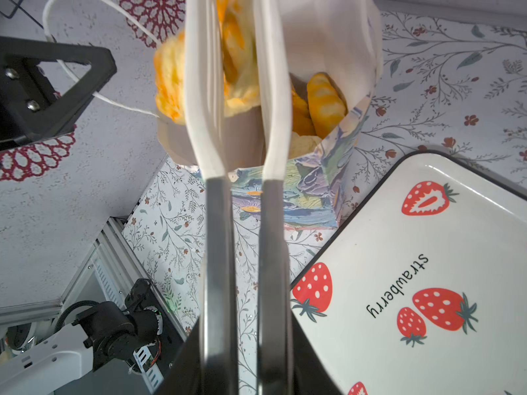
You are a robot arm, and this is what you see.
fingertips to the white strawberry-printed tray at (447, 239) under 500 millimetres?
yes
